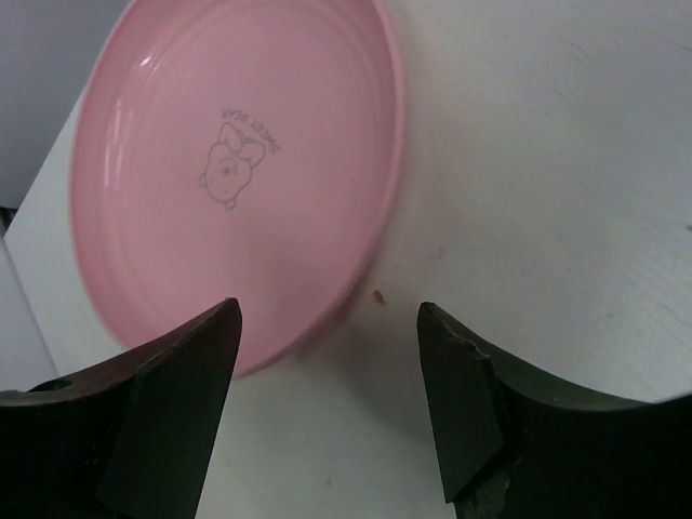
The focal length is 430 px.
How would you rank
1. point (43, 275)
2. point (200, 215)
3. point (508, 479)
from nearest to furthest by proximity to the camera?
point (508, 479), point (200, 215), point (43, 275)

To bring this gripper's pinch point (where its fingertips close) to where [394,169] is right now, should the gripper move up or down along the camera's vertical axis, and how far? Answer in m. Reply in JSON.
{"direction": "up", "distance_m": 0.051}

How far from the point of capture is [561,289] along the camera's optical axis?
0.441 ft

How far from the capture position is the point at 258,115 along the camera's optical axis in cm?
19.5

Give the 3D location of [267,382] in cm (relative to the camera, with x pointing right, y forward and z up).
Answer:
(-3.5, 19.1, -5.2)

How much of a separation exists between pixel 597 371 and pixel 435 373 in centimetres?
5.0

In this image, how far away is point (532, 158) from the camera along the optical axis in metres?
0.141

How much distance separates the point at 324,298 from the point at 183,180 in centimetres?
10.6

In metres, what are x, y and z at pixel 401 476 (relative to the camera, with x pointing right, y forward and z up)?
(0.021, 0.157, -0.078)

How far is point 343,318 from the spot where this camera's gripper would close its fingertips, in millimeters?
25

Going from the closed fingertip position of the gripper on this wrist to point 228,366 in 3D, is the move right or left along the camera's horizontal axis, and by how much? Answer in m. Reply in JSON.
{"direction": "left", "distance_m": 0.031}

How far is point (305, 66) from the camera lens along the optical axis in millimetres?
183

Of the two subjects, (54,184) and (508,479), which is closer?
(508,479)

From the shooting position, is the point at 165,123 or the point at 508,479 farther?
the point at 165,123

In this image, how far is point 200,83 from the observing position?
212mm

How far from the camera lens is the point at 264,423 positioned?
0.623 feet

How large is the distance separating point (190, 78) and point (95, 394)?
19.1cm

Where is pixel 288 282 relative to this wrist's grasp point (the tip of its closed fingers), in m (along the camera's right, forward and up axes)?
(-0.019, 0.035, 0.009)

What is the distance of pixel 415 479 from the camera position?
154mm

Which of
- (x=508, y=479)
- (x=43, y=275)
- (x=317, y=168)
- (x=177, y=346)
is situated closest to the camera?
(x=508, y=479)

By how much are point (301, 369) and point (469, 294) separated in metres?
0.079

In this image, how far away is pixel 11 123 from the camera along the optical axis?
1.032ft

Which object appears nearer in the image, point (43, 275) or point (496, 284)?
point (496, 284)

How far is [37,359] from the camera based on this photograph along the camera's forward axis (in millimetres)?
294

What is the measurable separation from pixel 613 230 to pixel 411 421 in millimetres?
94

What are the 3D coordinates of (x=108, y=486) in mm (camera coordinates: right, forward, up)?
(-39, 69, -36)

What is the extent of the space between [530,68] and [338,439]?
0.155 m
